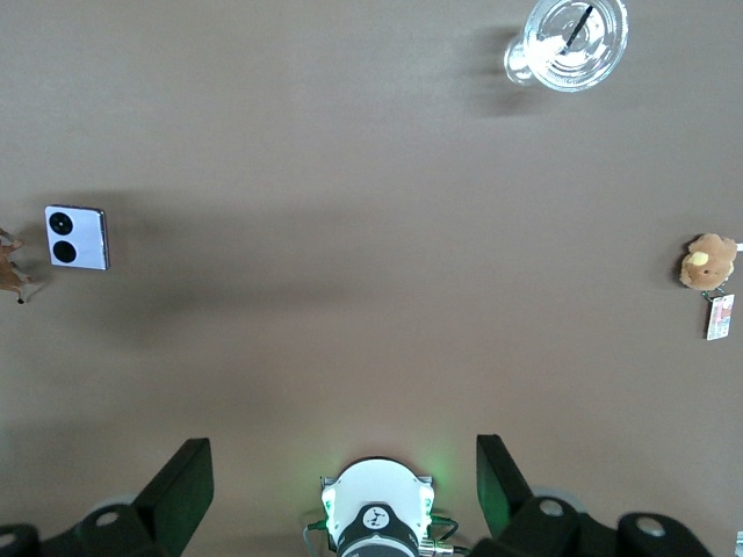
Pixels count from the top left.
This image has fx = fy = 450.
would the phone @ (x=76, y=229) be more than 20 cm across
A: Yes
B: No
Answer: B
